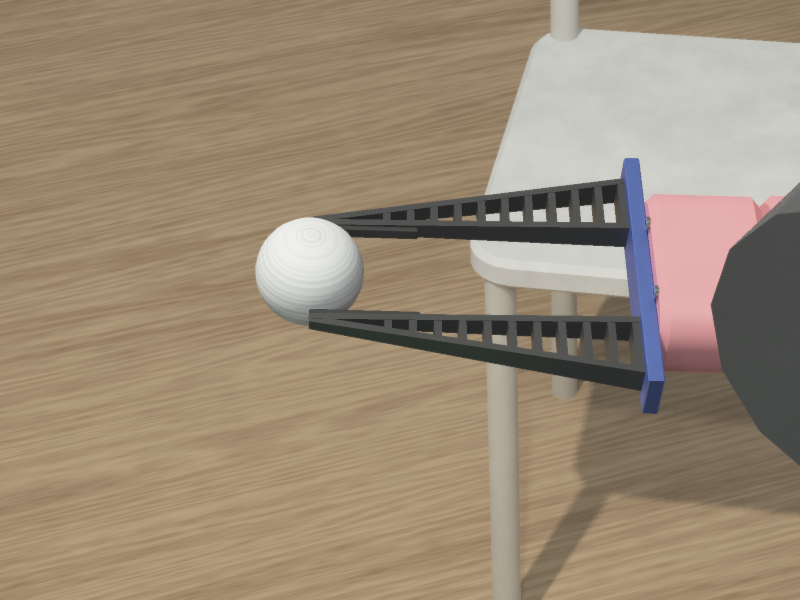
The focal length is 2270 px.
> Let me know the depth of the surface at (x=409, y=103). Measure in centimetres. No need to be exact.
Close to 307 cm.
> What distance separates the ball at (x=308, y=269) from the camera, in centimetres? No need to be exact.
81 cm, roughly.
> Say which is nearer to the lens: the surface at (x=485, y=44) or the surface at (x=413, y=237).
The closer one is the surface at (x=413, y=237).
> Measure the straight-line distance from the surface at (x=413, y=237) to the ball at (x=308, y=269). Measure in centimetres. No need to be exact.
Approximately 5 cm.
> Give me the depth of the surface at (x=309, y=511). Measure in centimetres. No need to be exact.
Approximately 241 cm.
> the depth at the surface at (x=688, y=215), in centimetres? No need to be exact.
I'd say 84 cm.
